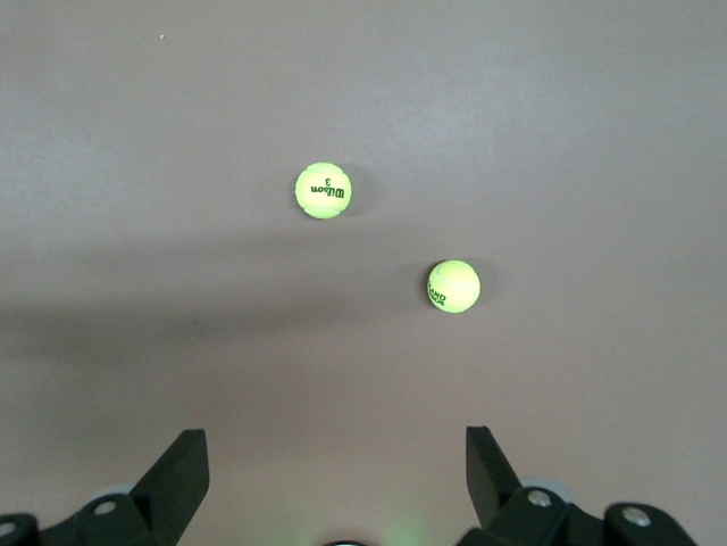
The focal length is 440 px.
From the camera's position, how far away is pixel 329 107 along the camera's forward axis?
1.829ft

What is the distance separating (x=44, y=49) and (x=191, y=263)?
315 millimetres

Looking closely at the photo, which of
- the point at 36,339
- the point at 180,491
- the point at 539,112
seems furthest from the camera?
the point at 36,339

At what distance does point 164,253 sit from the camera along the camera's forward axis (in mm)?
601

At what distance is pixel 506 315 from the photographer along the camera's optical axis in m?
0.620

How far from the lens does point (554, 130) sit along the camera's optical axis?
56.3cm

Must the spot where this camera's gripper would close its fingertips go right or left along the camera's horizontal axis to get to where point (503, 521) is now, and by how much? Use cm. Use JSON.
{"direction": "right", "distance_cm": 4.2}

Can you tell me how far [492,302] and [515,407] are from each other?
171mm

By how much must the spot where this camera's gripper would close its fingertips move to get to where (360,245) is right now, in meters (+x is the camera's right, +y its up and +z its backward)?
(0.003, 0.100, -0.435)

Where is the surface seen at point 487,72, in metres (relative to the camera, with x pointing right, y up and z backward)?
(0.152, 0.253, -0.547)

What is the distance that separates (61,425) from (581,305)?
2.592 feet

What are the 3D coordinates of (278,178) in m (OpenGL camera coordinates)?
(-0.115, 0.127, -0.578)

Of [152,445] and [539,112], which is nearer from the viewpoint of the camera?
[539,112]

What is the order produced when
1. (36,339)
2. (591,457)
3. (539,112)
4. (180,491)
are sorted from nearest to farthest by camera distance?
(180,491)
(539,112)
(36,339)
(591,457)

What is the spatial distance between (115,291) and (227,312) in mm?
160

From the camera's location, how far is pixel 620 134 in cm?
56.3

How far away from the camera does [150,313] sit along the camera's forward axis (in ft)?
2.039

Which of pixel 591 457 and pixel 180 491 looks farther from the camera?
pixel 591 457

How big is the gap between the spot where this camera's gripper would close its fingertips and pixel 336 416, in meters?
0.518

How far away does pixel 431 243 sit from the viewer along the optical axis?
0.598m

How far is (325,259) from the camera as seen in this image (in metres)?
0.603

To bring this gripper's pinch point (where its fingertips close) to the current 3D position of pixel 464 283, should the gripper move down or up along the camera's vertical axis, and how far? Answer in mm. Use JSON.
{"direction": "up", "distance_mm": 49}

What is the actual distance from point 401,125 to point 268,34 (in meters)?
0.198

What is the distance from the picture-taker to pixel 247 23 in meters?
0.535

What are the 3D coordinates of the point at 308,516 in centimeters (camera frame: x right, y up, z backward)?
(-9.3, -38.7, -69.9)

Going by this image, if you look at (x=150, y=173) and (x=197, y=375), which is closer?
(x=150, y=173)

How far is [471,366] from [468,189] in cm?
25.4
